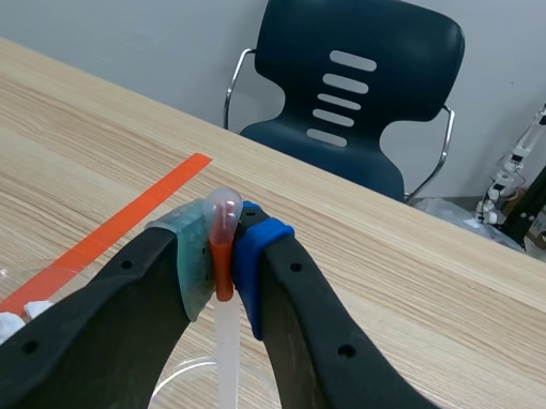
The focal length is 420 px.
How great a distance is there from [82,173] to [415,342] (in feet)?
0.988

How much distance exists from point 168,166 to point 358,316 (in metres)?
0.218

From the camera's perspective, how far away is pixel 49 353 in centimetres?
5.9

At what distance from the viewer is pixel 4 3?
2.809ft

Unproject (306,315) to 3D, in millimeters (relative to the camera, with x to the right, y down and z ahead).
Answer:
(6, 19, 71)

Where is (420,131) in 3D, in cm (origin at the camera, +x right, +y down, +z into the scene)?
(47.9, -23.9, 137.7)

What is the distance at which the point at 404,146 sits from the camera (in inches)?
55.42

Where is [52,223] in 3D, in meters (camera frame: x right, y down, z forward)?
(-0.166, 0.014, 0.310)

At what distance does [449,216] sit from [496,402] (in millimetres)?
1286

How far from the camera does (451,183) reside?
5.264ft

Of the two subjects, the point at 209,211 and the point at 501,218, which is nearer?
the point at 209,211

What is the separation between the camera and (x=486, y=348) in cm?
30.9

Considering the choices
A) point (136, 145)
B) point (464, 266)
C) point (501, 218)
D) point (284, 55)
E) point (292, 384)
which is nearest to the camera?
point (292, 384)

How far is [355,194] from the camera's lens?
0.424 m

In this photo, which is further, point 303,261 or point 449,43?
point 449,43

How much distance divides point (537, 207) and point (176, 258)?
1704 millimetres

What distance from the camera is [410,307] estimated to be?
323mm

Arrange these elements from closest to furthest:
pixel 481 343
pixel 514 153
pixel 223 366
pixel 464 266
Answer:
pixel 223 366 < pixel 481 343 < pixel 464 266 < pixel 514 153

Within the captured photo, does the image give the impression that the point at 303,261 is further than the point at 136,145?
No

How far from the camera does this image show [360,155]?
106.8cm

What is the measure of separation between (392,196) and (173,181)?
717mm

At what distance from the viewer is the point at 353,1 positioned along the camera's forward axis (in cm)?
90.2

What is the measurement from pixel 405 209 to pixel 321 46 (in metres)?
0.635
